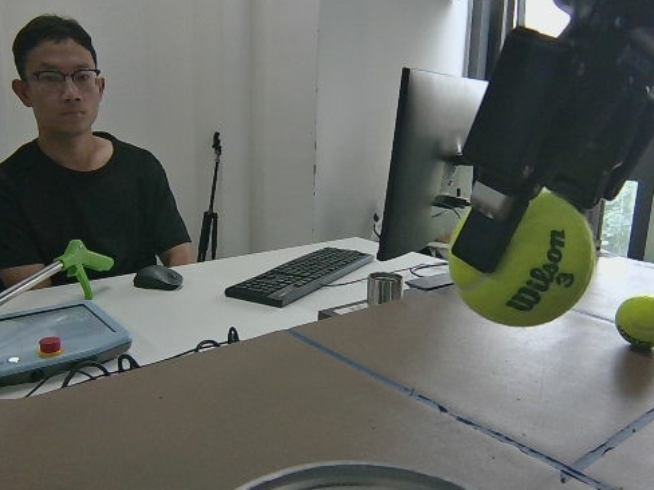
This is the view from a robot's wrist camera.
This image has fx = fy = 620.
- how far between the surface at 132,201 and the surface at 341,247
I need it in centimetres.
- They're about 55.7 centimetres apart.
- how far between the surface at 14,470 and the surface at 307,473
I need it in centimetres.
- They're about 23.7 centimetres apart.
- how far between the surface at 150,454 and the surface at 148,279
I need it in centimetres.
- They're about 80.7 centimetres apart.
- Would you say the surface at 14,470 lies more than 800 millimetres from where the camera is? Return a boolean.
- false
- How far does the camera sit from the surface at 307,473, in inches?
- 19.9 inches from the camera.
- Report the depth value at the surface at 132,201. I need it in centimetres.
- It's 150.3 centimetres away.
